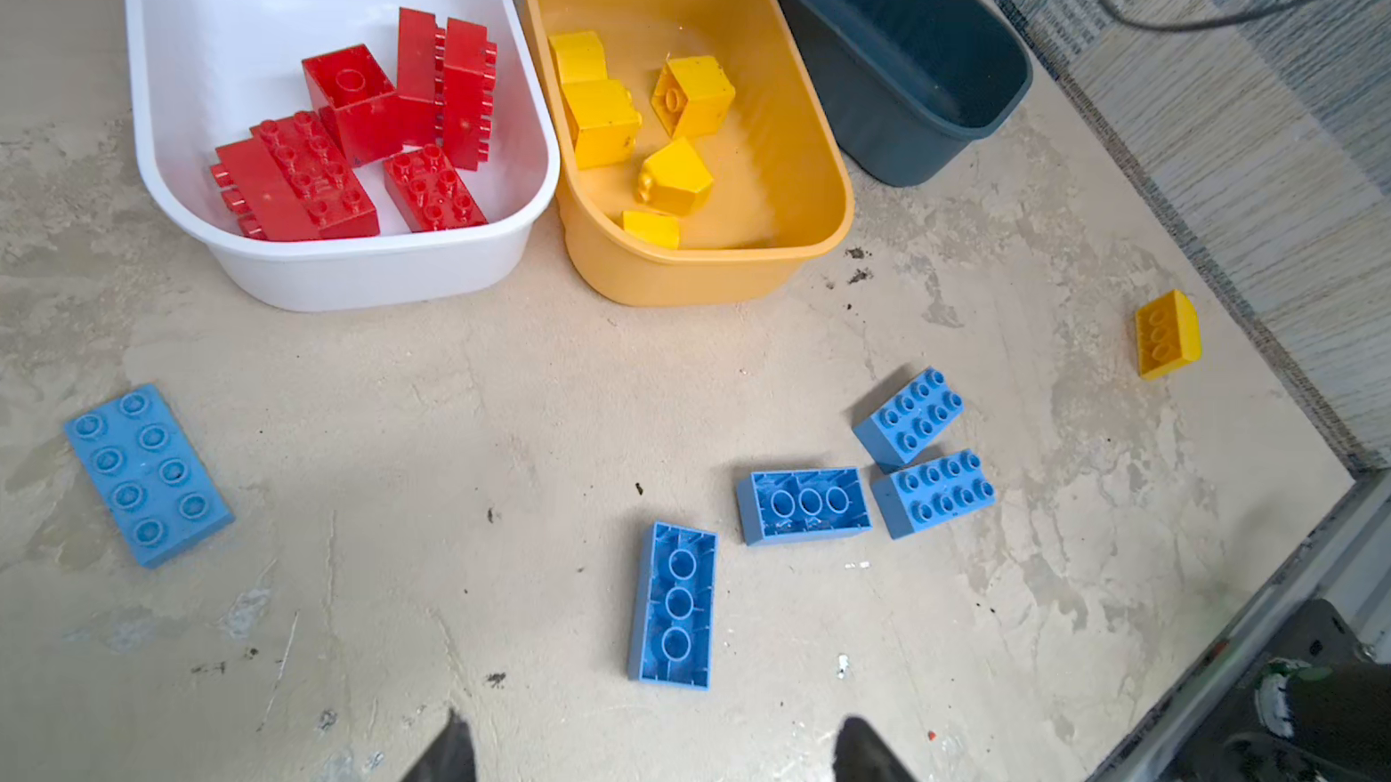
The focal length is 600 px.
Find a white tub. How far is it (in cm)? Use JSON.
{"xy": [351, 274], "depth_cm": 25.3}
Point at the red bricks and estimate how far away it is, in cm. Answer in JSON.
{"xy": [351, 136], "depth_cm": 29.8}
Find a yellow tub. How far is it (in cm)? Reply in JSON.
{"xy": [693, 274], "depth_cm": 30.1}
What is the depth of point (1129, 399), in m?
0.442
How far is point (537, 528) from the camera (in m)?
0.280
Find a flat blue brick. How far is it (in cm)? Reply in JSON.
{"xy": [148, 475], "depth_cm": 23.4}
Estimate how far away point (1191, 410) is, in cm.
45.8
